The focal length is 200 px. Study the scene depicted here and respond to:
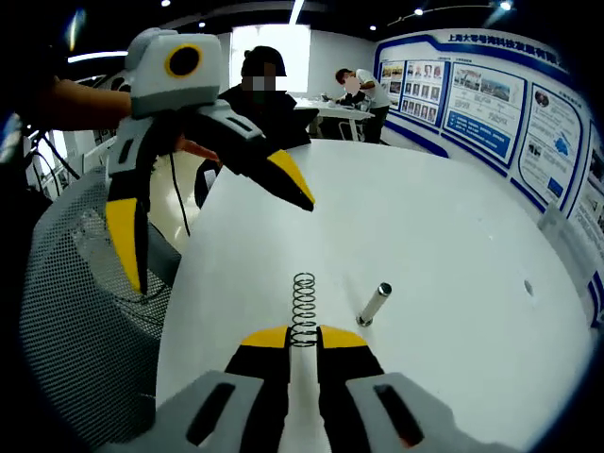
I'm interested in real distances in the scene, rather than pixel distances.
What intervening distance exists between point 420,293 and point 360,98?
7.622 feet

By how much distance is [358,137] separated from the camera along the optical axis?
2.125 m

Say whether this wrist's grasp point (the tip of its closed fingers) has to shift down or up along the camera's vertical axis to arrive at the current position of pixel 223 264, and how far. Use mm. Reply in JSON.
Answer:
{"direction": "up", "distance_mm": 24}

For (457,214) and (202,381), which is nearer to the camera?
(202,381)

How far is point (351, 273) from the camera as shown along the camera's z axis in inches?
8.94

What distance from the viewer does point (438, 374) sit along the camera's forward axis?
12.8 cm

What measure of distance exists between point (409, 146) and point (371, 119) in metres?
1.368

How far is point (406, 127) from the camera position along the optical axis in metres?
2.811

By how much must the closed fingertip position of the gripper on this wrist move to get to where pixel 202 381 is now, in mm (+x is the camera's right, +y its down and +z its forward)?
(-38, -13, -80)

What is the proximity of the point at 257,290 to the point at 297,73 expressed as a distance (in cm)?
465.9

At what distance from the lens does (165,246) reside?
0.215 meters

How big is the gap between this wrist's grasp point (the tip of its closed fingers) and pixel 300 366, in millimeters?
58

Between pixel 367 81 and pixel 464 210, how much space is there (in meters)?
2.125

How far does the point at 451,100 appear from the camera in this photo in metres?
1.641

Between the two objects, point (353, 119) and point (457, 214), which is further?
point (353, 119)

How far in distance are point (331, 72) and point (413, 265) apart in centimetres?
474.4

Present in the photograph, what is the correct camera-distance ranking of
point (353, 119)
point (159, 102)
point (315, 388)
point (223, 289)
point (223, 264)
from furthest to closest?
point (353, 119) → point (223, 264) → point (223, 289) → point (315, 388) → point (159, 102)

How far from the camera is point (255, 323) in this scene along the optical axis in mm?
174

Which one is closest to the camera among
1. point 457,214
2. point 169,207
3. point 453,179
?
point 457,214

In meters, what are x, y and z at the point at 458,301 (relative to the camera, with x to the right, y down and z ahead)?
(0.199, 0.089, 0.192)

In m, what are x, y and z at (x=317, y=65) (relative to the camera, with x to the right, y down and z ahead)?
(0.261, -3.638, 3.177)

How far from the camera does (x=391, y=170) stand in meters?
0.486

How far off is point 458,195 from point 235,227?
558 mm

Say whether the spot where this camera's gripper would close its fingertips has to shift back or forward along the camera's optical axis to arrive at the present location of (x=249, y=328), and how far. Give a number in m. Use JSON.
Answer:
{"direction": "forward", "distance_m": 0.043}

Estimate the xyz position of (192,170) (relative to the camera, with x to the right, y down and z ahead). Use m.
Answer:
(-1.514, -0.848, 2.280)

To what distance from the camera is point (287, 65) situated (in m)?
3.121

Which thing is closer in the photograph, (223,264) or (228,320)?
(228,320)
